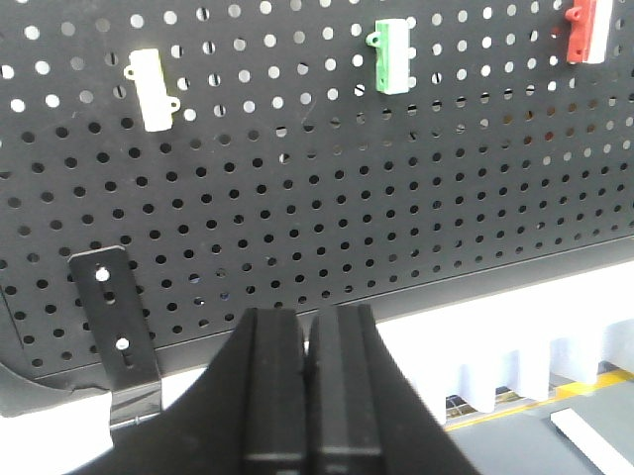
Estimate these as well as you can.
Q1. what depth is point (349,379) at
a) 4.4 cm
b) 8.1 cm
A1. b

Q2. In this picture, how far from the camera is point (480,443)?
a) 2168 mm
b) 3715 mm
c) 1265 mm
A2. c

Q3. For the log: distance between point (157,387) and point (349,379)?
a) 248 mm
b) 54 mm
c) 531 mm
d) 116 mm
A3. a

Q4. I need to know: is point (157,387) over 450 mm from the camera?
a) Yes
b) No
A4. b

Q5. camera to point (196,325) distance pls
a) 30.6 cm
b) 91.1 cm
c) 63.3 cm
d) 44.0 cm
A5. a

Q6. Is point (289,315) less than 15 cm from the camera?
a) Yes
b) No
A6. a

